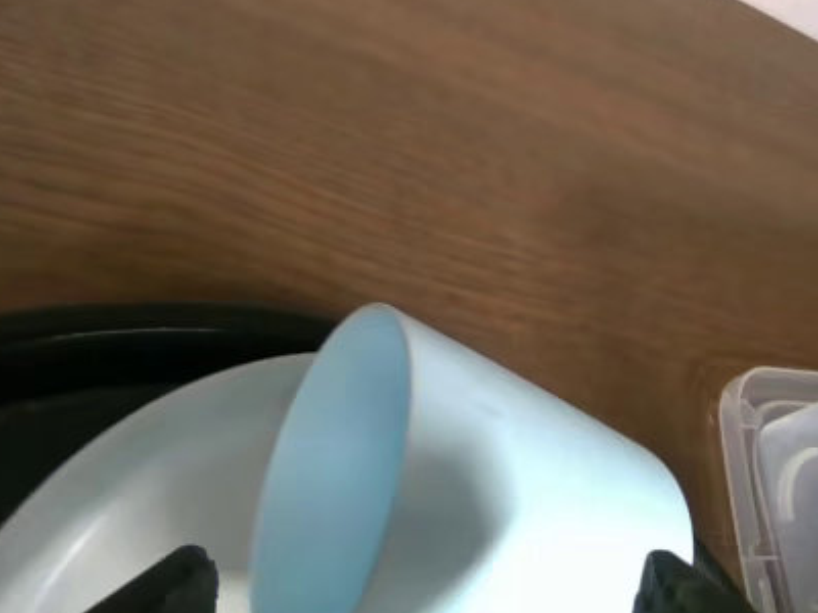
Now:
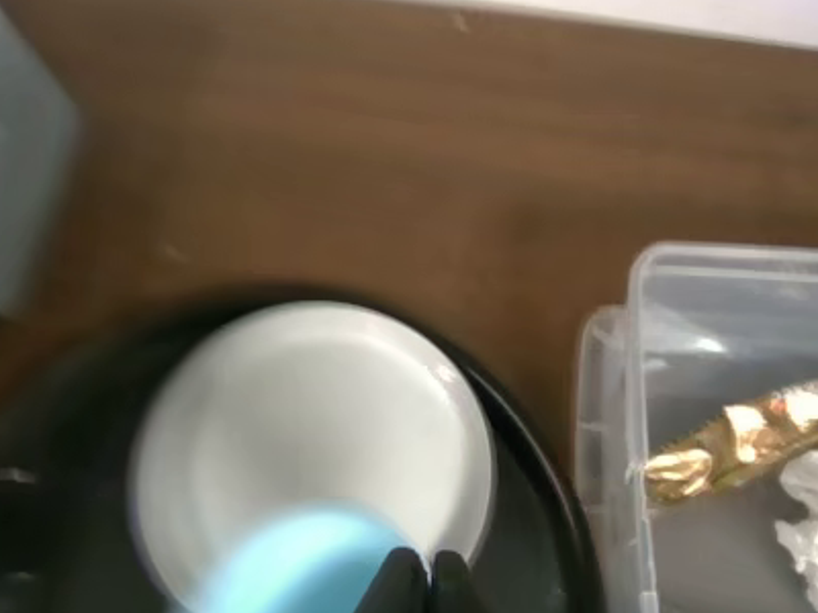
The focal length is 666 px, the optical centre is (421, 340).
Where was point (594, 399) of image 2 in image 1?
[753, 519]
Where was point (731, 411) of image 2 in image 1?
out of view
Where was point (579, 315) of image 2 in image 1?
[697, 380]
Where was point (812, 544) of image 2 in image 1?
out of view
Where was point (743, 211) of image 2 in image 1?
out of view
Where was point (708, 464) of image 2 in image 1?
out of view
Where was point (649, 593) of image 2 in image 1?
out of view
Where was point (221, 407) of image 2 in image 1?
out of view
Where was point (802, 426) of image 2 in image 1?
out of view
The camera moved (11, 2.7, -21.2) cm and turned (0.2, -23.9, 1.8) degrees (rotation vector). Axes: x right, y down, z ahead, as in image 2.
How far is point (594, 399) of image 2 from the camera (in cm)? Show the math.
In image 1: (753, 519)
Lens distortion: small
Corrected for the turn = (753, 519) rotated by (-0.2, 23.9, -1.8) degrees = (1236, 575)
Shift in x = 1236 − 594 = 642 px
Pixels from centre = 1236 − 421 = 815 px
Depth = (focal length × move right − pixels from centre × move ahead) ÷ shift = (666 × 11 − 815 × (-21.2)) ÷ 642 = (7326 − (-17278)) ÷ 642 = 24604 ÷ 642 = 38.3 cm
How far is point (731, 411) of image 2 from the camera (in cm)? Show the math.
In image 1: out of view, so can't triangulate
Depth ≈ 35.5 cm
